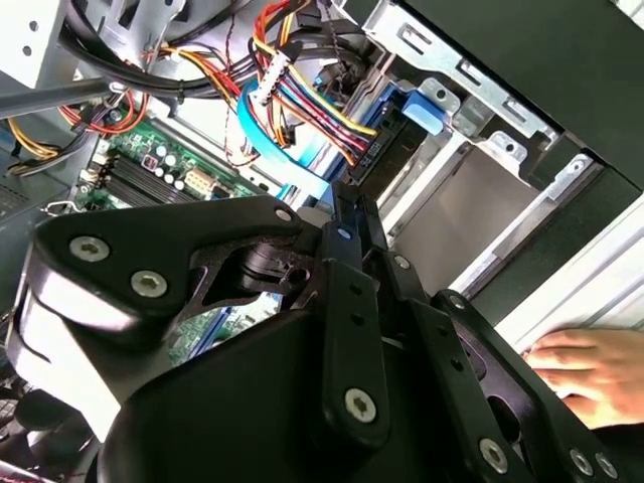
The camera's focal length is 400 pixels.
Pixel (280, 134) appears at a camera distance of 25cm.
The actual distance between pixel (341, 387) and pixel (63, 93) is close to 25cm.
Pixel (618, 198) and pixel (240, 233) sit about 14cm from each other.
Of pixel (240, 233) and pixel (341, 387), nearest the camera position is pixel (341, 387).
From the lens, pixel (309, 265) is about 12cm away.
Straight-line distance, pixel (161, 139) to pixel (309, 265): 24cm.
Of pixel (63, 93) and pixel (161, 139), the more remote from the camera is pixel (161, 139).
